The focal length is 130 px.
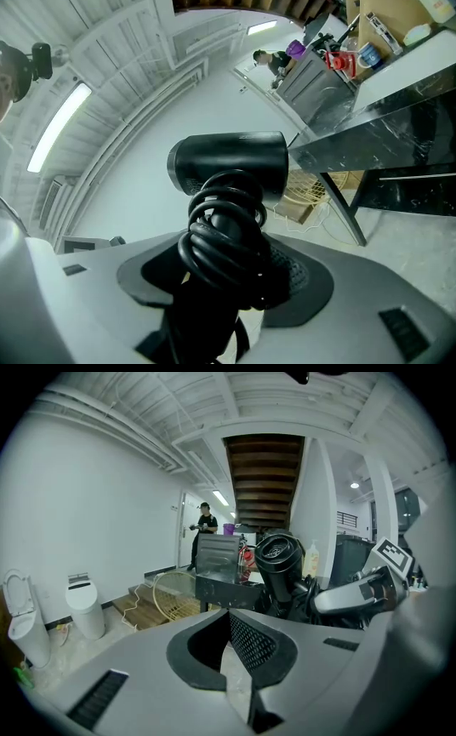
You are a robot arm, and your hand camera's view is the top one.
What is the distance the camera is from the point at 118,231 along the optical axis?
193.8 centimetres

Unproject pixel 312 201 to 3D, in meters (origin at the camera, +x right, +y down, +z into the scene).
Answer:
(0.900, 0.227, 1.256)

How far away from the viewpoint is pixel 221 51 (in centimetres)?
195.0

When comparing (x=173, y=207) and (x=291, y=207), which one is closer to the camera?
(x=291, y=207)

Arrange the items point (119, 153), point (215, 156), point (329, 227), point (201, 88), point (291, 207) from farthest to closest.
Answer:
1. point (201, 88)
2. point (119, 153)
3. point (291, 207)
4. point (329, 227)
5. point (215, 156)

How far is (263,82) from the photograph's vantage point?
7.336 feet

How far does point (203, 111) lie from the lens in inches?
83.32

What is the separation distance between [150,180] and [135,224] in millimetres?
872

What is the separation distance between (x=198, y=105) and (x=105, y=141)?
1.749 meters

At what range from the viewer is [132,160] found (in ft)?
6.435

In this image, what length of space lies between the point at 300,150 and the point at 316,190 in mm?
1065

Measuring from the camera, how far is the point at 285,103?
228.2 cm

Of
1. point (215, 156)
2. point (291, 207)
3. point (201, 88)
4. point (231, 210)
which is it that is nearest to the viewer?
point (231, 210)

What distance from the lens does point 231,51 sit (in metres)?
2.082

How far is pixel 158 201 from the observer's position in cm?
203.5

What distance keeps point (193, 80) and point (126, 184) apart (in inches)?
91.90

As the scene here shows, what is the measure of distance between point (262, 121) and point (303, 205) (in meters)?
1.719

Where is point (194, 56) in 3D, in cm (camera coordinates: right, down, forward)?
(-54.3, -212.4, 156.3)

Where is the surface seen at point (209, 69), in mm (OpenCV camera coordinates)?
(-370, -2376, 2119)

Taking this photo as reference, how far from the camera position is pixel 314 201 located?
1.271 metres

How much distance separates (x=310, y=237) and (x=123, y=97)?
3061 mm

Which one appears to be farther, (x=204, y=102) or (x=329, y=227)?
(x=204, y=102)

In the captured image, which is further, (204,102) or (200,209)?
(204,102)
